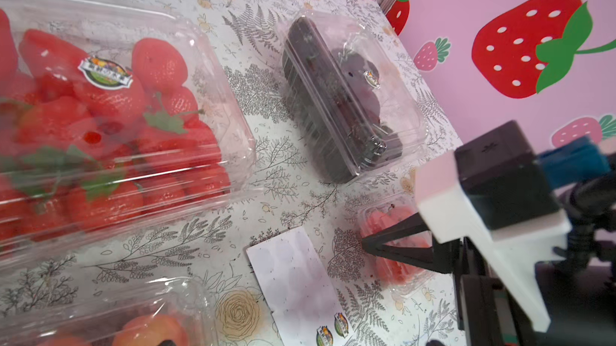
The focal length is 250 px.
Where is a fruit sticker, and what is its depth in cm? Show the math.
Pixel: (527, 45)
Edge pixels: (519, 5), (562, 78)
Size in pixels = sqrt((562 - 519)^2 + (78 - 5)^2) = 85 px
Physical size: about 16.0 cm
Depth = focal length * physical size / size in pixels = 250 * 16.0 / 85 = 47.1 cm
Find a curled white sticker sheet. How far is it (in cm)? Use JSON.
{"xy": [298, 291], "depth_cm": 24.2}
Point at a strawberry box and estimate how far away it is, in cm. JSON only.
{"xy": [103, 140], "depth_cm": 15.8}
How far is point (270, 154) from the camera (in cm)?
29.2
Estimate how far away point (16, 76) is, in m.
0.152
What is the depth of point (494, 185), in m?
0.113
